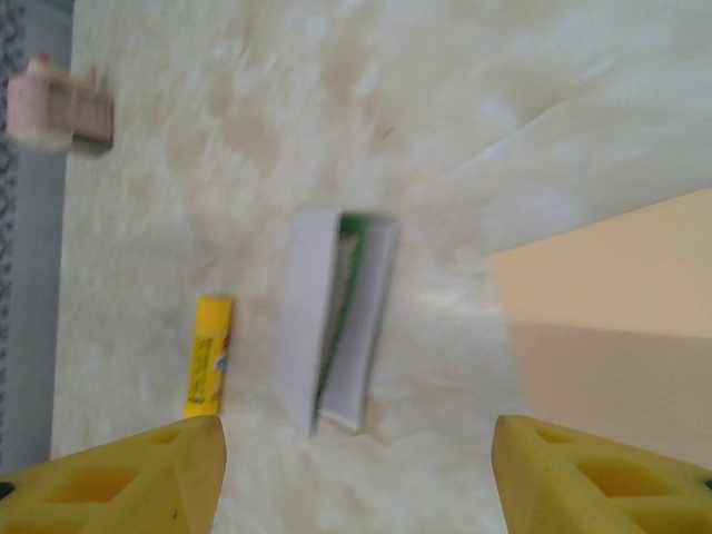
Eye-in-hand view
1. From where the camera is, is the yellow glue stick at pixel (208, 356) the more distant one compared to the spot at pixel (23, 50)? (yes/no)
No.
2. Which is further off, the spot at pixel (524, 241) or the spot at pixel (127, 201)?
spot at pixel (127, 201)
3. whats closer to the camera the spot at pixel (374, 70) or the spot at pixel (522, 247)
spot at pixel (522, 247)
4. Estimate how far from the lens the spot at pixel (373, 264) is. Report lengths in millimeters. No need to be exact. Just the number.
260
